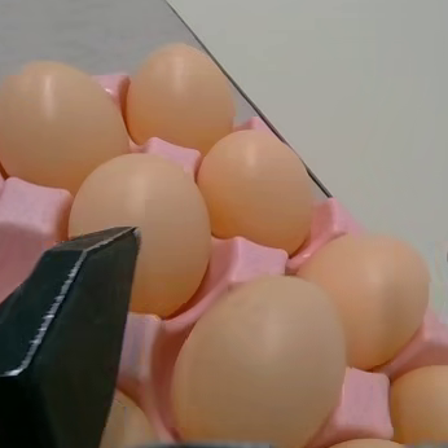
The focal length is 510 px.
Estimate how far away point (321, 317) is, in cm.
11.9
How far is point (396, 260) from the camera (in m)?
0.150
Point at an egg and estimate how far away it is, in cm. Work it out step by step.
Location: (141, 190)
Endpoints: (98, 168), (197, 288)
Apparent size = √((197 - 98)² + (288 - 168)²) = 156 px
Physical size ≈ 4.3 cm
Distance from the camera = focal length × physical size / apparent size = 510 × 4.3 / 156 = 14.1 cm
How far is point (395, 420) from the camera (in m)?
0.131
